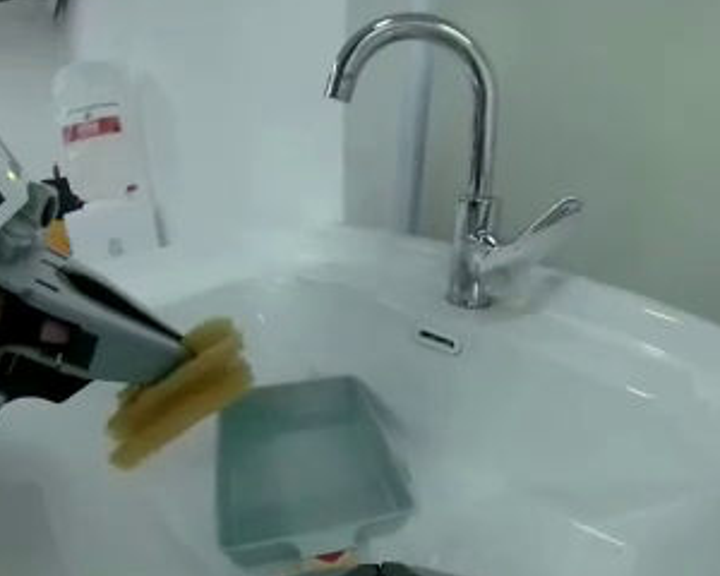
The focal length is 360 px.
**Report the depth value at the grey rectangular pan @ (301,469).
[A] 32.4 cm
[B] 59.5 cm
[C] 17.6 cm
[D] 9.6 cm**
A

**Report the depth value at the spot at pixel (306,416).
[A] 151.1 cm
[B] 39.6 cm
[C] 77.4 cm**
B

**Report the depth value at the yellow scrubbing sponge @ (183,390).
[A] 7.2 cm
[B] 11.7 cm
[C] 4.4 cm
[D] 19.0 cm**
D

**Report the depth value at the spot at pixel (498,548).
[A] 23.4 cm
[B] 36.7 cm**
A

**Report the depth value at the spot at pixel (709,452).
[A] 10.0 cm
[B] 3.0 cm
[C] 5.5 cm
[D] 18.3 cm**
D

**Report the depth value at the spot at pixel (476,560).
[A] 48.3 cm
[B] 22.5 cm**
B

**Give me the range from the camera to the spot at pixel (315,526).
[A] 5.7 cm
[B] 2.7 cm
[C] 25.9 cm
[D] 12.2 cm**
C

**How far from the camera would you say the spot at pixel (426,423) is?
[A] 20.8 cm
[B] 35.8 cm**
B

